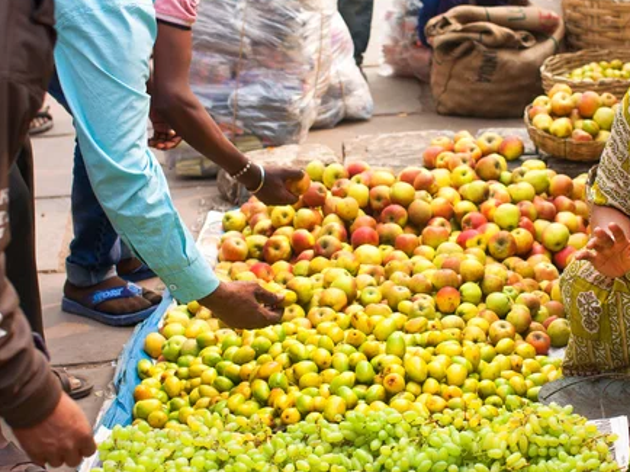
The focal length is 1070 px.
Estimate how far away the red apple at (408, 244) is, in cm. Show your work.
Edge pixels: (396, 237), (417, 248)
Physical size ≈ 8.8 cm
Apparent size = √((417 − 396)² + (248 − 237)²) = 24 px
Distance = focal length × physical size / apparent size = 1070 × 8.8 / 24 = 392.3 cm
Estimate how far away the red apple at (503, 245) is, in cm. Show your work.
Edge pixels: (501, 230), (501, 260)
Physical size ≈ 11.1 cm
Apparent size = 260 − 230 = 30 px
Distance = focal length × physical size / apparent size = 1070 × 11.1 / 30 = 395.9 cm
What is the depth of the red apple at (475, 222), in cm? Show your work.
Edge pixels: (460, 220), (487, 220)
Physical size ≈ 10.4 cm
Apparent size = 487 − 460 = 27 px
Distance = focal length × physical size / apparent size = 1070 × 10.4 / 27 = 412.1 cm
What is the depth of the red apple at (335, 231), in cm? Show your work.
Edge pixels: (320, 229), (347, 237)
Physical size ≈ 10.8 cm
Apparent size = √((347 − 320)² + (237 − 229)²) = 28 px
Distance = focal length × physical size / apparent size = 1070 × 10.8 / 28 = 412.7 cm
